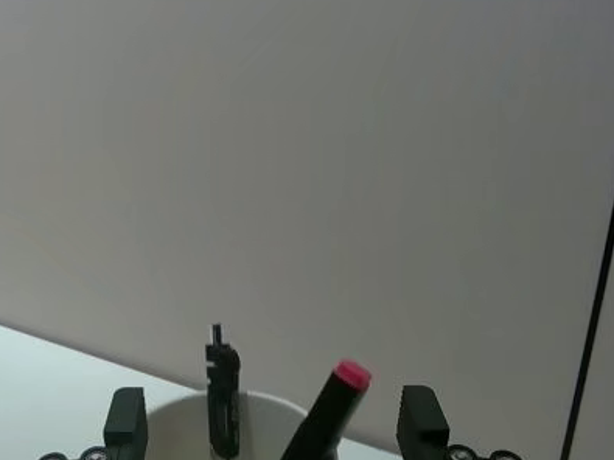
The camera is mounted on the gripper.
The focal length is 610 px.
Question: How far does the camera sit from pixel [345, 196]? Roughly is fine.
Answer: 39 centimeters

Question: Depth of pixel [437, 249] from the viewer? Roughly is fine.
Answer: 37 centimeters

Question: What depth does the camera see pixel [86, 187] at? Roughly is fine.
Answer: 48 centimeters

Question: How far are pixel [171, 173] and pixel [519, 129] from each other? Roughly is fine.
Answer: 23 centimeters

